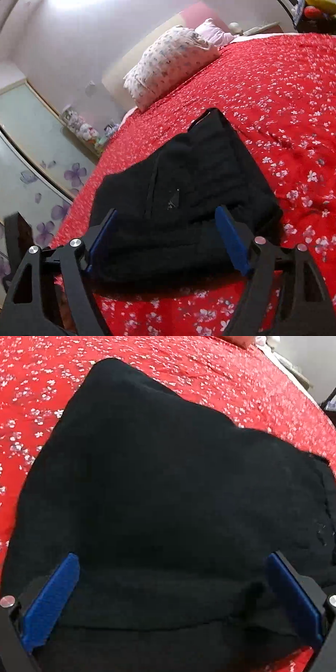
The distance between the lens and pixel (4, 509) is 0.124 m.
Comparing how far pixel (239, 374) and pixel (154, 369) are from the camera, the farther is pixel (239, 374).
Depth comparison of pixel (179, 407) and pixel (320, 424): the farther is pixel (320, 424).
From the viewpoint of this photo, pixel (42, 603) is 0.070 m away.
Along the camera's viewing axis, pixel (216, 423) is 0.187 m out.
Pixel (216, 423) lies at a distance from pixel (239, 374) of about 0.451 m.
